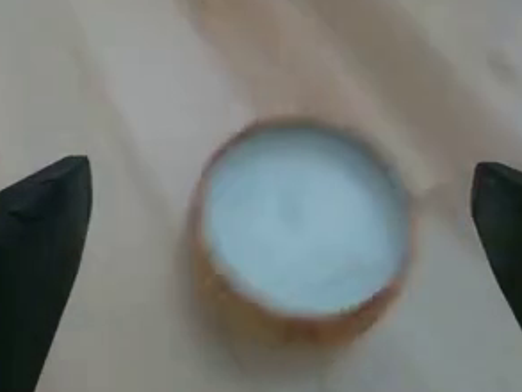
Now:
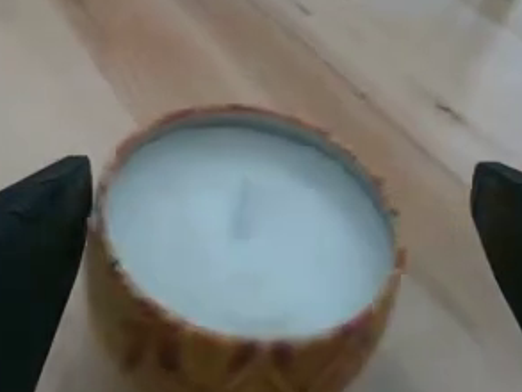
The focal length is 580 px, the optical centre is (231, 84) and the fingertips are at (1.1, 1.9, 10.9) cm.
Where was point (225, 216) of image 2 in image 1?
[291, 210]
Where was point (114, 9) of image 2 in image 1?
out of view
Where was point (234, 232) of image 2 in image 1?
[298, 222]
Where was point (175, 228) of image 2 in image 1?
[256, 219]
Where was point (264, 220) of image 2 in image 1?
[317, 213]
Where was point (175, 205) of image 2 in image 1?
[257, 200]
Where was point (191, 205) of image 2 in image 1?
[268, 200]
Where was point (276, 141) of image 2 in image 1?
[333, 145]
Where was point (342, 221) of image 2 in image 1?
[372, 214]
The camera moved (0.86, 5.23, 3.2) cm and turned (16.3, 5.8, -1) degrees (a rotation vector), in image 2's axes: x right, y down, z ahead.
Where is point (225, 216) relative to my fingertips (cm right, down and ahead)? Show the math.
Same point in image 1: (291, 210)
Lens distortion: small
Corrected for the turn = (291, 210) rotated by (-16.3, -5.8, 1) degrees = (231, 399)
Shift in y = 399 - 216 = 183 px
Pixels from centre = 399 - 84 = 315 px
Depth = (focal length * move down - pixels from centre * move ahead) / shift = (580 * 5.23 - 315 * 3.2) / 183 = (3033.4 - 1008) / 183 = 2025.4 / 183 = 11.1 cm
Right of the camera = (x - centre x) * depth / focal length = (225 - 231) * 11.1 / 580 = -0.1 cm
Down from the camera = (y - centre y) * depth / focal length = (216 - 84) * 11.1 / 580 = 2.5 cm
From the fingertips = (right, down, depth) - fingertips = (-0.1, 2.5, 11.1) - (1.1, 1.9, 10.9) = (-1.2, 0.6, 0.2) cm
Would closing now pinch that exact spot? yes
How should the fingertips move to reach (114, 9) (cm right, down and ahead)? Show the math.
Same point in image 1: out of view, so can't triangulate
Depth ≈ 22.6 cm
Right of the camera = (x - centre x) * depth / focal length = (114 - 231) * 22.6 / 580 = -4.6 cm
Down from the camera = (y - centre y) * depth / focal length = (9 - 84) * 22.6 / 580 = -2.9 cm
From the fingertips = (right, down, depth) - fingertips = (-4.6, -2.9, 22.6) - (1.1, 1.9, 10.9) = (-5.7, -4.8, 11.7) cm
Would closing now pinch that exact spot? no
